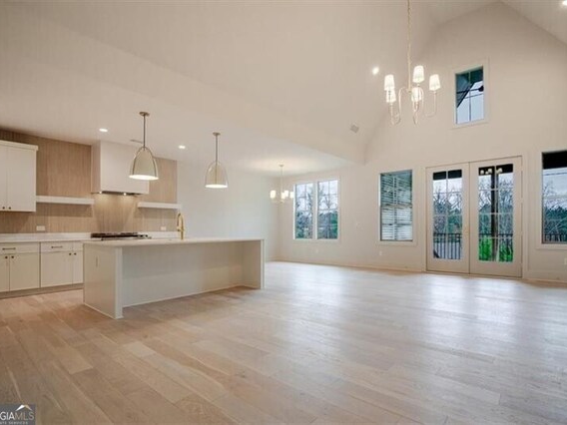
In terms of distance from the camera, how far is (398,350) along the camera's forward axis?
8.71 feet

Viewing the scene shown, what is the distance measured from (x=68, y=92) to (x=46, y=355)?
299 cm

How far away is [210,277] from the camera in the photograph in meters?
5.26

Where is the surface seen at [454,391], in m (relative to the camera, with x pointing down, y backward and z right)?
(1.16, -2.00, 1.11)

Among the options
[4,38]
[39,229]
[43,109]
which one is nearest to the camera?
[4,38]

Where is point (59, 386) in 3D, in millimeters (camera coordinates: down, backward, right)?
(1165, -2143, -1497)

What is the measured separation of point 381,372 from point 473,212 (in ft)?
18.3

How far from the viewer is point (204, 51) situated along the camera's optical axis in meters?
4.17

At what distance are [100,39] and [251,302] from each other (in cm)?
367

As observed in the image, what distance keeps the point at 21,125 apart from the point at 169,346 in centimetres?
462

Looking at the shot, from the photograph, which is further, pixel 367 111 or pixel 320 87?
pixel 367 111

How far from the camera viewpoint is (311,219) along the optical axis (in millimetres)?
9588

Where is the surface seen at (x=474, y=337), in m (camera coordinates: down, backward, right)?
(1.19, -2.93, 1.82)

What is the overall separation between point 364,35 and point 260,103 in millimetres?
2250

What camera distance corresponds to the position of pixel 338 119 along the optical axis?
691 centimetres

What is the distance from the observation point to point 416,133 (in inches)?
293

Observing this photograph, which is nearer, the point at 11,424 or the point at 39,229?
the point at 11,424

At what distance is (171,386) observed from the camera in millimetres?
2119

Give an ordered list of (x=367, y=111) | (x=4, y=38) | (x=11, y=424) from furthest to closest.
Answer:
(x=367, y=111) → (x=4, y=38) → (x=11, y=424)

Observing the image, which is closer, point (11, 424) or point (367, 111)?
point (11, 424)

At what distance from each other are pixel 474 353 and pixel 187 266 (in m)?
3.91

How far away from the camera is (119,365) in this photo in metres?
2.44

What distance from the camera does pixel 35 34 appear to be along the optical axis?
321cm
